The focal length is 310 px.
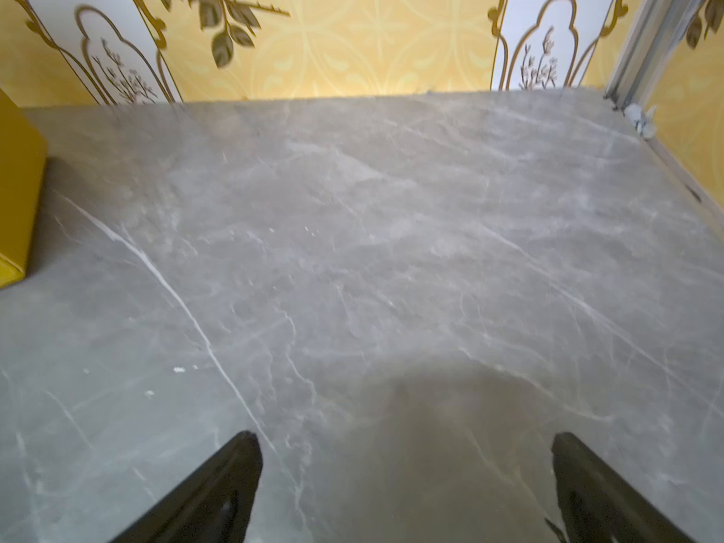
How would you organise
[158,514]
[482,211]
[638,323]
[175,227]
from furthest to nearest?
[175,227]
[482,211]
[638,323]
[158,514]

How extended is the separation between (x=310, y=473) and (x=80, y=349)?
0.173 meters

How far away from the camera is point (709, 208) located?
27.3 cm

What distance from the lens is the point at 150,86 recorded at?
0.457 meters

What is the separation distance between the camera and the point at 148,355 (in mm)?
212

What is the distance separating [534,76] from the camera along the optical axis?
1.306ft

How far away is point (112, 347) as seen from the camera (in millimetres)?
219

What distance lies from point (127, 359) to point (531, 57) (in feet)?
1.682

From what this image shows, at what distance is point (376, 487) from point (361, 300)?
10.3 centimetres

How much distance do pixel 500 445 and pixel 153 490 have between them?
17.4 centimetres

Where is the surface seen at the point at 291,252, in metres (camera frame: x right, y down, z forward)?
(-0.053, -0.014, 0.250)

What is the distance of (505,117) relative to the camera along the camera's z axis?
0.337 m

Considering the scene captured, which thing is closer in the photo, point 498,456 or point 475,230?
point 498,456

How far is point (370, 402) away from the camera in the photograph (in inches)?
6.86

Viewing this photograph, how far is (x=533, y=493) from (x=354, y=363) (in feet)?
0.359

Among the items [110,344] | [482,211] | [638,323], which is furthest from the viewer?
[482,211]

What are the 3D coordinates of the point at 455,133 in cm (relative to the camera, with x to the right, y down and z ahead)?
(10.4, -14.1, 32.8)

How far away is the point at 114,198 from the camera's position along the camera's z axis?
1.044ft

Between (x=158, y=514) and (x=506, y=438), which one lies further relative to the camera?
(x=506, y=438)

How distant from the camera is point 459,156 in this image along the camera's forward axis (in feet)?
0.993

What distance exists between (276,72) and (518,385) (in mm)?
449

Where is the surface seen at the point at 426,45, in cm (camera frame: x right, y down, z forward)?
(8.4, -26.9, 38.7)

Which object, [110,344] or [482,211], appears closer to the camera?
[110,344]
